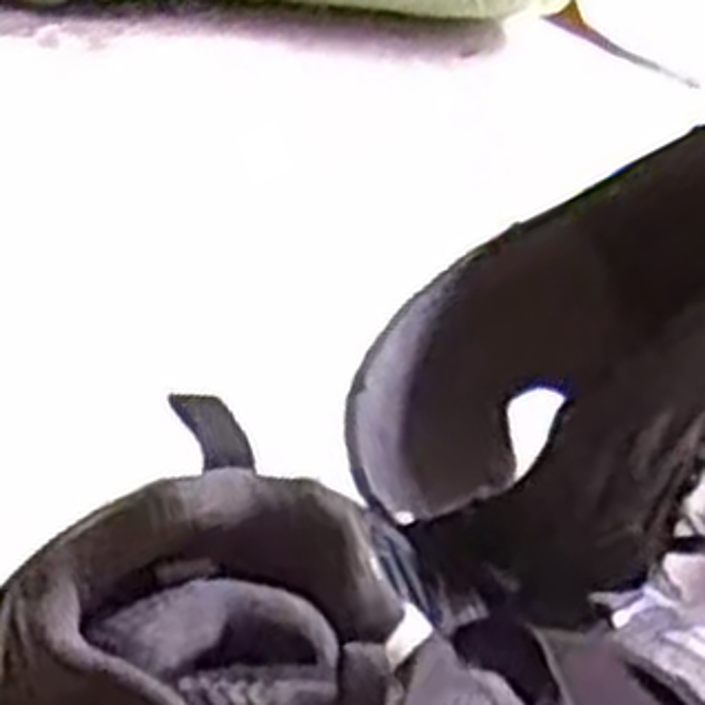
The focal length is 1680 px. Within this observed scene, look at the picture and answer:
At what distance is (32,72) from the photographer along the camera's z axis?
65.42 inches

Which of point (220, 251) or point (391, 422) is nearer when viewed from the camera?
point (391, 422)

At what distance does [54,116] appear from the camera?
5.212ft

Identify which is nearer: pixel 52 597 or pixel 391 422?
pixel 52 597

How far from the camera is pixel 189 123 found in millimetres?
1574

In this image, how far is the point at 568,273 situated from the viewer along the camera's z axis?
69.9 centimetres

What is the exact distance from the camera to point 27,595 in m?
0.385

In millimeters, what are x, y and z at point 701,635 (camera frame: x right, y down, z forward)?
(135, 109, 678)

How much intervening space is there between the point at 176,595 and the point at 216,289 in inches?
38.02

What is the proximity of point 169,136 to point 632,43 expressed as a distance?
1.998 feet

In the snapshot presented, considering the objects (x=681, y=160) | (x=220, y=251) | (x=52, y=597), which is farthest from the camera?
(x=220, y=251)

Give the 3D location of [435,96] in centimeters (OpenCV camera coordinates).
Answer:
(8.5, -26.3, 172.3)

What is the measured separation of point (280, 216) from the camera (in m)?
1.434

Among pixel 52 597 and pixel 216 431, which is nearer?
pixel 52 597

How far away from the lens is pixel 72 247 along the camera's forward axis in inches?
53.75

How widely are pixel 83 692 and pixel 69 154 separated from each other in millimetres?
1206

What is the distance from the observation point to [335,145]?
5.159 ft

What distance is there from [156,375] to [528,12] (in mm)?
858

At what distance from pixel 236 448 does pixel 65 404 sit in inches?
32.72

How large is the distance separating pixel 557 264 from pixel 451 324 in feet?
0.181

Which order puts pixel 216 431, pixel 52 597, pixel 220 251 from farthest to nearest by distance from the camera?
pixel 220 251, pixel 216 431, pixel 52 597

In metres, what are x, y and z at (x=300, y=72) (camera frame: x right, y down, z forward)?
(-0.054, -0.292, 1.739)

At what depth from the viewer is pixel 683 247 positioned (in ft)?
2.190
